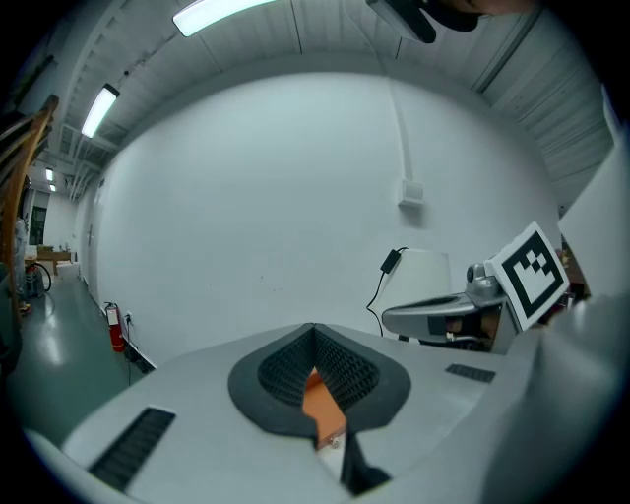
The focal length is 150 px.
What depth does the camera see pixel (301, 268) at? A rough figure will do.
Somewhere near 0.52 m.
What's the camera's distance to pixel (226, 264)? A rough figure will do.
Its depth is about 0.54 m.
Could you estimate how far pixel (370, 123) is from the camera? A rough figure will do.
It's 0.51 m away.
Checking: how far is pixel (269, 257) from my camera right now? A rough figure will do.
About 0.53 m from the camera.
